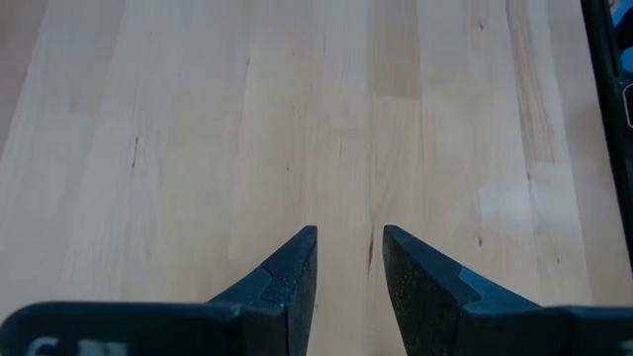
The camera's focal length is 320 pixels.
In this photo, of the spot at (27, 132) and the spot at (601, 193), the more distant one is the spot at (601, 193).
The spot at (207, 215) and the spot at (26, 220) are 10.1 centimeters apart.
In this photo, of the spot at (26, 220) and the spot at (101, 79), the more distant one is the spot at (101, 79).
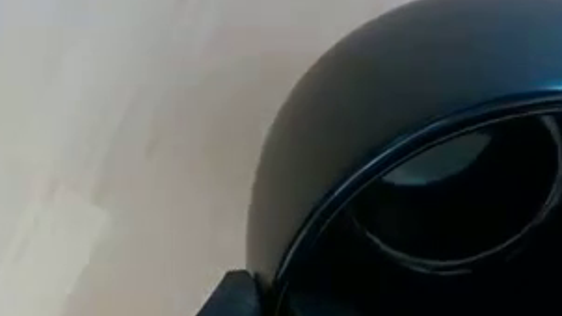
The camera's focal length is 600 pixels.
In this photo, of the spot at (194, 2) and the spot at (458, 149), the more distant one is the spot at (194, 2).
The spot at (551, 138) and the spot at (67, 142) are 15.9 centimeters apart.
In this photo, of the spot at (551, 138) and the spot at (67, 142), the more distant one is the spot at (67, 142).
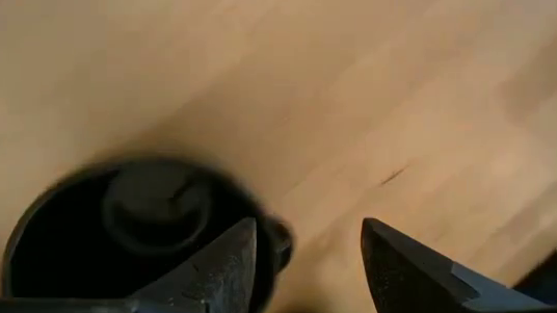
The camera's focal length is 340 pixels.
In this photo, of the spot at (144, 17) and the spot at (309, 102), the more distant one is the spot at (309, 102).
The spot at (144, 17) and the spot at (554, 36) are 32.2 centimeters apart.
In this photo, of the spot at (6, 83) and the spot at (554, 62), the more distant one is the spot at (554, 62).
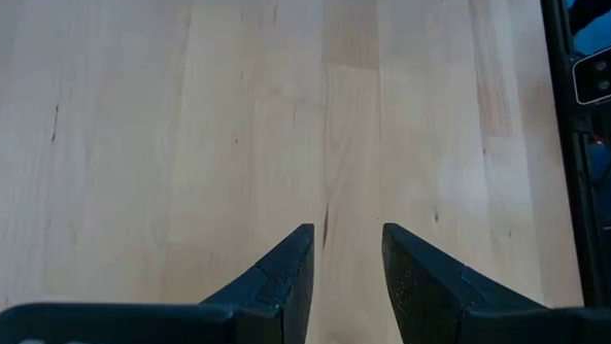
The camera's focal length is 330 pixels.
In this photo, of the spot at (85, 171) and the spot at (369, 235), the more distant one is the spot at (369, 235).
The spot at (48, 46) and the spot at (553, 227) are 38.8 centimeters apart.
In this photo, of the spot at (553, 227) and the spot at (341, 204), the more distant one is the spot at (553, 227).
